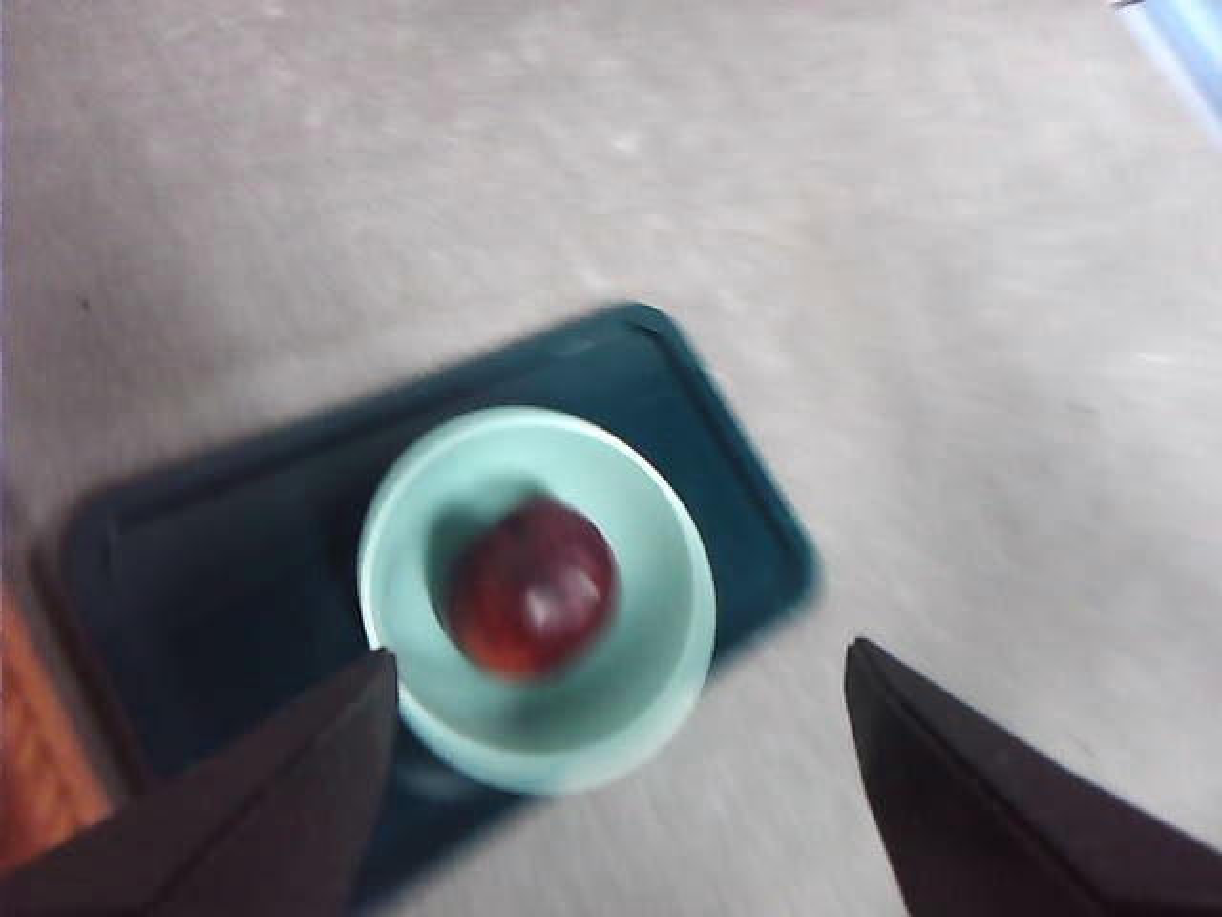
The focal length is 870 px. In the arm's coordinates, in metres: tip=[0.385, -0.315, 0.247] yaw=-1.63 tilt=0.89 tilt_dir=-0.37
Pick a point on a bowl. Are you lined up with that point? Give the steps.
Bowl: pixel (674, 556)
Going straight down, the gripper lands at: (413, 812)
Gap right in the picture ~ 0.081 m
Gap up in the picture ~ 0.087 m
Picture right, in the arm's axes = (cos(yaw), sin(yaw)) = (cos(-1.63), sin(-1.63)) = (-0.059, -0.998)
Picture up, in the arm's axes = (-sin(yaw), cos(yaw)) = (0.998, -0.059)
Move = gap right * picture right + gap up * picture up = 0.081 * (-0.059, -0.998) + 0.087 * (0.998, -0.059) = (0.082, -0.086) m
New position = tip + move = (0.385, -0.315) + (0.082, -0.086) = (0.467, -0.401) m
Distance to move = sqrt(0.082**2 + (-0.086)**2) = 0.119 m
Lined up (within 0.02 m)? 0.119 >= 0.02, so no
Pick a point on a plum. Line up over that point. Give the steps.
Plum: pixel (535, 587)
Going straight down, the gripper lands at: (413, 812)
Gap right in the picture ~ 0.026 m
Gap up in the picture ~ 0.067 m
Picture right, in the arm's axes = (cos(yaw), sin(yaw)) = (cos(-1.63), sin(-1.63)) = (-0.059, -0.998)
Picture up, in the arm's axes = (-sin(yaw), cos(yaw)) = (0.998, -0.059)
Move = gap right * picture right + gap up * picture up = 0.026 * (-0.059, -0.998) + 0.067 * (0.998, -0.059) = (0.065, -0.030) m
New position = tip + move = (0.385, -0.315) + (0.065, -0.030) = (0.450, -0.345) m
Distance to move = sqrt(0.065**2 + (-0.030)**2) = 0.072 m
Lined up already (within 0.02 m)? 0.072 >= 0.02, so no
